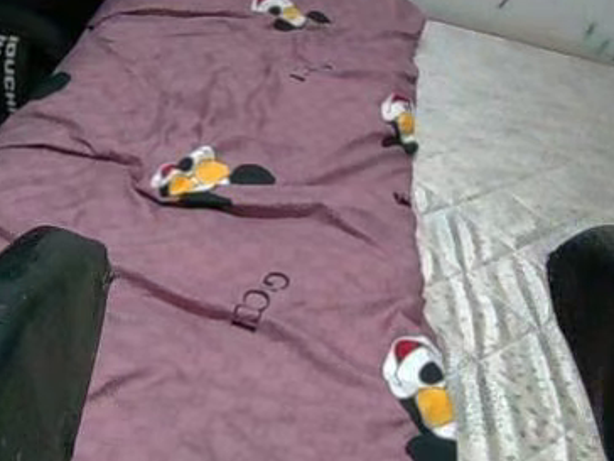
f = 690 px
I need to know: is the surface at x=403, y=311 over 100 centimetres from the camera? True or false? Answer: False.
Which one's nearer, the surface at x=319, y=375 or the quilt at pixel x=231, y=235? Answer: I'd say the surface at x=319, y=375.
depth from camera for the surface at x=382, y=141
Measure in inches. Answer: I'd estimate 34 inches.
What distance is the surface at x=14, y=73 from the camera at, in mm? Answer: The surface at x=14, y=73 sits about 1040 millimetres away.
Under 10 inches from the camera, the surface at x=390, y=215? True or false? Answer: False.
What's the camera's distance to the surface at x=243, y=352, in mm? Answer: About 549 millimetres from the camera.
